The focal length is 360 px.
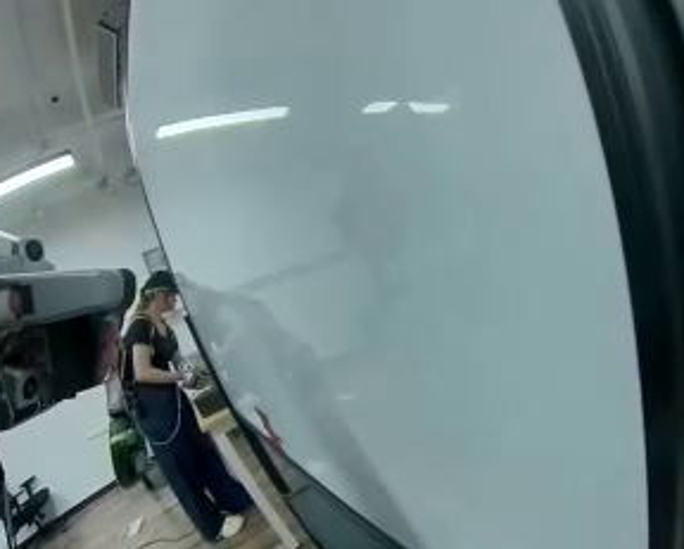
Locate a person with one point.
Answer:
(176,421)

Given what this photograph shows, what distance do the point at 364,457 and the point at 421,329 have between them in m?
0.160

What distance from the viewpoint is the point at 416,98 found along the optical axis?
0.109 meters

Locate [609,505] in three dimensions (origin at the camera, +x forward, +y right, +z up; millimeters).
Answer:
(73, 80, -69)

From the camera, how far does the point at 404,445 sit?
0.184 meters

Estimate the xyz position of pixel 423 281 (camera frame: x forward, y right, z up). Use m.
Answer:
(0.129, 0.029, -0.002)

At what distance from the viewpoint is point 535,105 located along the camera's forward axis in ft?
0.250

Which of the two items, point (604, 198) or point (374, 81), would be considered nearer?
point (604, 198)

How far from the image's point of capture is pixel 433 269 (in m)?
0.122

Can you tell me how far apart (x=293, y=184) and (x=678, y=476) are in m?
0.203

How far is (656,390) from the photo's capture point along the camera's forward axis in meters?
0.057

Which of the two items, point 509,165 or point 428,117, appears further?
point 428,117

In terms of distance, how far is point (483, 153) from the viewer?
0.093 m

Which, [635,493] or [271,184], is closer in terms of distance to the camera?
[635,493]

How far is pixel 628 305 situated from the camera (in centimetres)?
6.4

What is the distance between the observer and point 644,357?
0.196ft

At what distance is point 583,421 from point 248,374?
53.0cm

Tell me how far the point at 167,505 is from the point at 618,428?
129.77 inches
